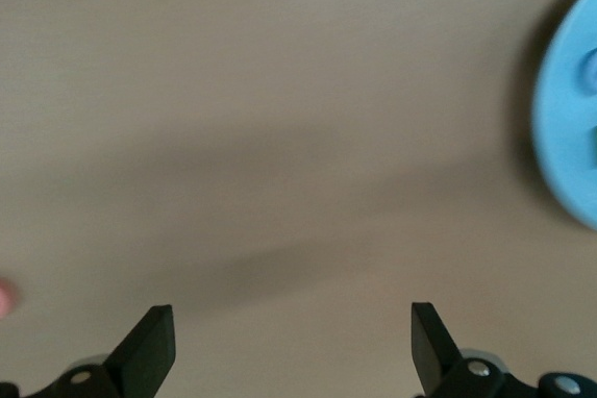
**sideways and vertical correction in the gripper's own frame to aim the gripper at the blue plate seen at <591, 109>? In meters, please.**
0.198 m right, then 0.084 m up

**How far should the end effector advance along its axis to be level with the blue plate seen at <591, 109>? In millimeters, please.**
118 mm

